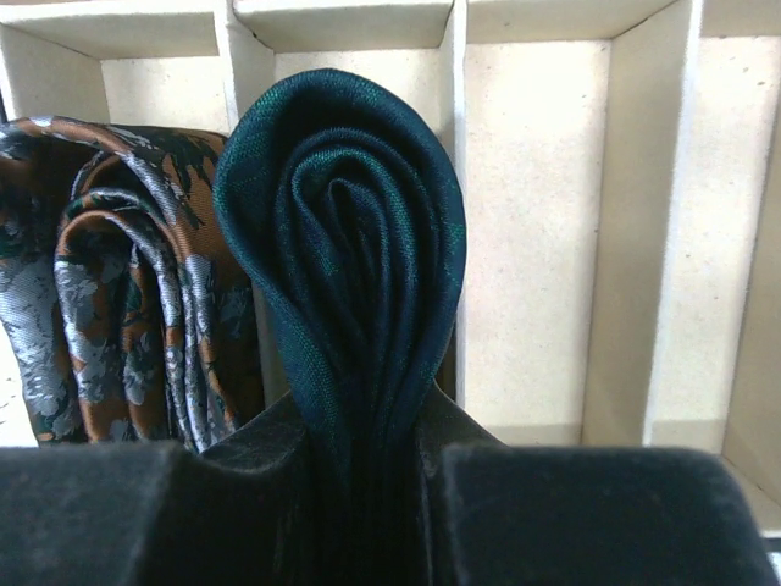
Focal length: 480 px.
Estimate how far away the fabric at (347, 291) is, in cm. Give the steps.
Physical span ≈ 3.8 cm
Opposite edges: (272, 323), (465, 244)
Span in the image = √((465 − 272)² + (323 − 244)²) = 209 px
Distance from the camera = focal length × physical span ÷ span in the image = 480 × 3.8 ÷ 209 = 8.7 cm
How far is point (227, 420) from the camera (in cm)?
11.9
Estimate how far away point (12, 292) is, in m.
0.112
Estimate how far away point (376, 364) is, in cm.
8.8
